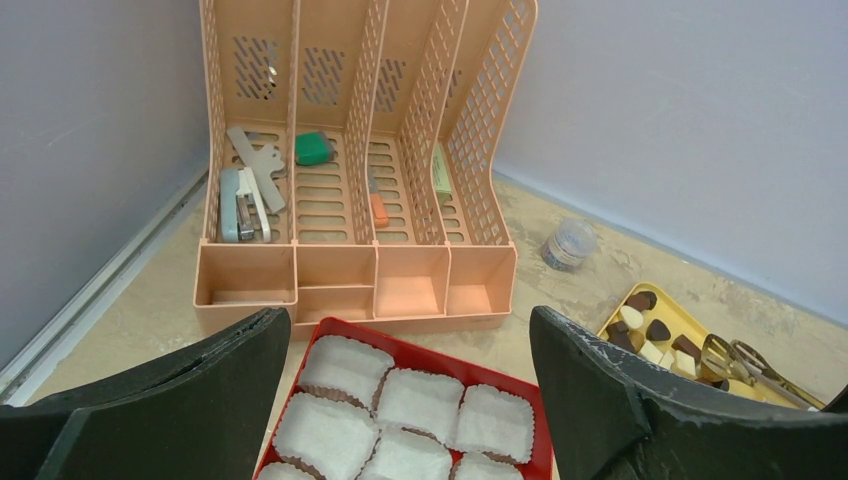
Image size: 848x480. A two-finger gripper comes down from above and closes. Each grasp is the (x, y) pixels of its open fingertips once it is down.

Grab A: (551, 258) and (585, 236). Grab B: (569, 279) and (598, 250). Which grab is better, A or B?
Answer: A

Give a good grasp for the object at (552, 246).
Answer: [[546, 228], [590, 264]]

